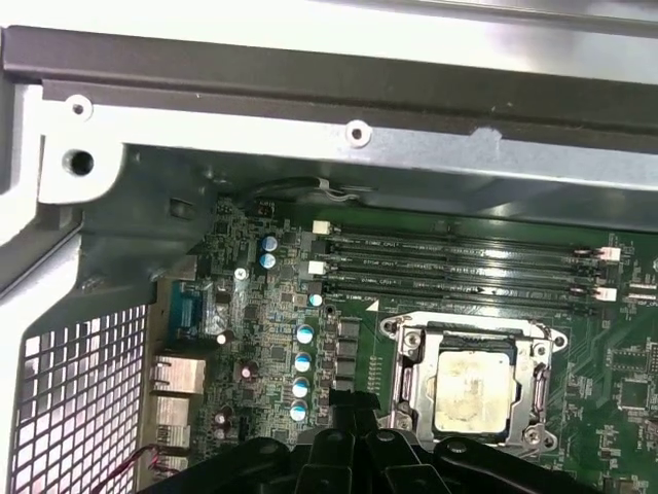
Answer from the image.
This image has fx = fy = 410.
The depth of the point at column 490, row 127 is 7 cm.
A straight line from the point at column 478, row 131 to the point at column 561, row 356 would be 20 cm long.
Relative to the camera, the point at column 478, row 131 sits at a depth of 7 cm.
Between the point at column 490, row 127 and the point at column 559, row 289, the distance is 18 cm.
